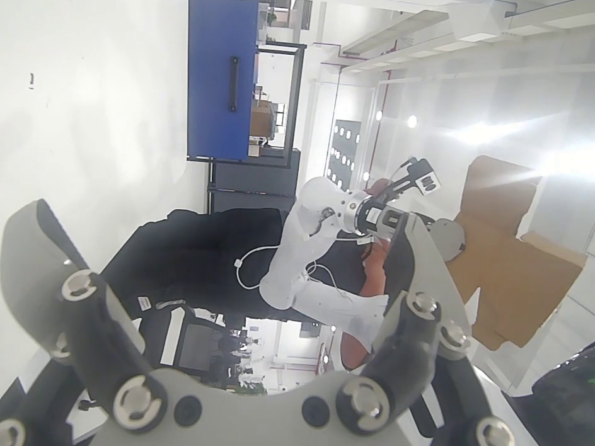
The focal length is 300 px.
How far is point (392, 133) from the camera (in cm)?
685.5
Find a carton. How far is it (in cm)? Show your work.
Pixel: (520, 274)
Edges: (465, 182), (543, 322)
Size in pixels = sqrt((543 - 465)**2 + (322 - 182)**2) = 160 px
Actual size ~ 19.1 cm
Distance from the camera = focal length * actual size / size in pixels = 300 * 19.1 / 160 = 35.8 cm
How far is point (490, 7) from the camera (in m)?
4.745
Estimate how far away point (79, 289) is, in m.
0.079
